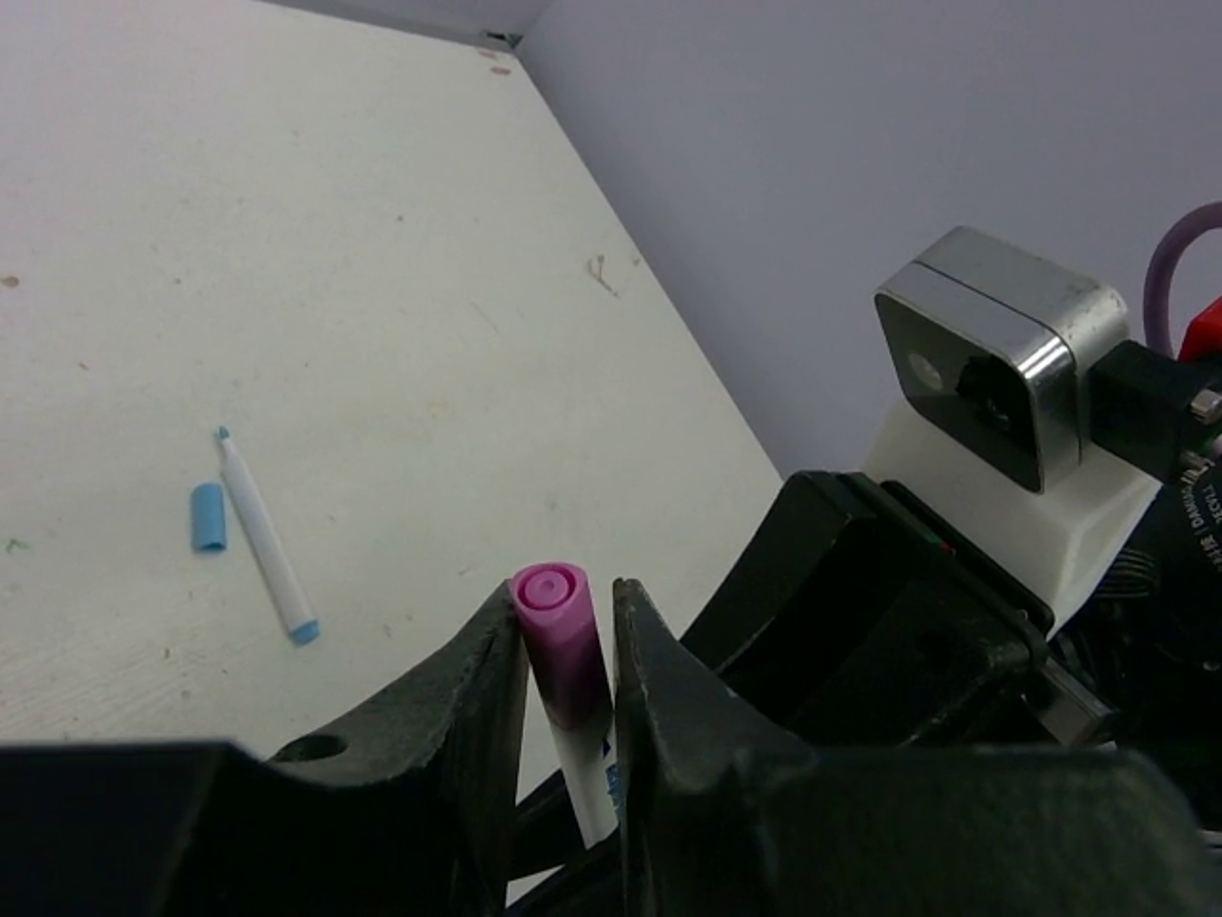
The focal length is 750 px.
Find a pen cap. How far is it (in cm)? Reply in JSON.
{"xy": [554, 602], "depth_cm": 11.8}
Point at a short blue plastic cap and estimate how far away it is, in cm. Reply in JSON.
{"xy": [205, 497], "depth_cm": 34.0}
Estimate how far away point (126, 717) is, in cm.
28.7
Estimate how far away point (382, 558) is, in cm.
39.6
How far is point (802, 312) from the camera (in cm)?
74.5
